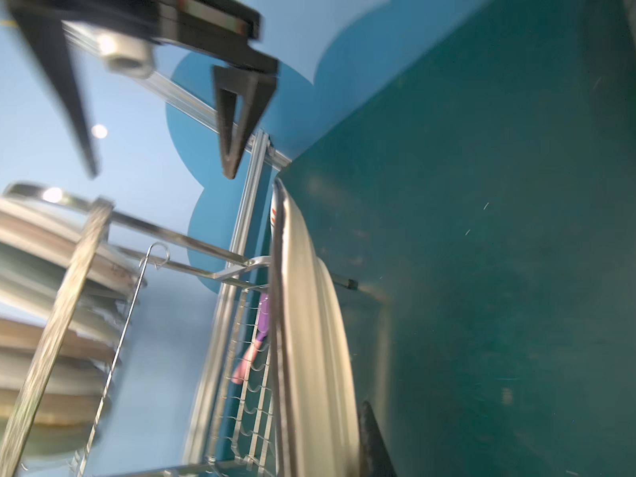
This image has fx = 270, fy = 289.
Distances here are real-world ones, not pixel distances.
straight-line distance the spot at column 419, row 264 to the spot at column 567, row 97	22.1 cm.
the spot at column 567, row 97 distance from lens	28.0 cm.
direct distance the spot at column 78, row 315–the spot at column 456, row 309	37.1 cm.
the spot at column 556, row 443 vs the spot at column 456, row 309 nearer camera	The spot at column 556, row 443.
line length the spot at column 103, row 45 to the spot at column 556, row 443	45.0 cm.
closest to lens, the spot at column 181, row 303 or the spot at column 419, row 264	The spot at column 419, row 264.
camera-to-spot at column 78, row 315 distance	23.9 cm.
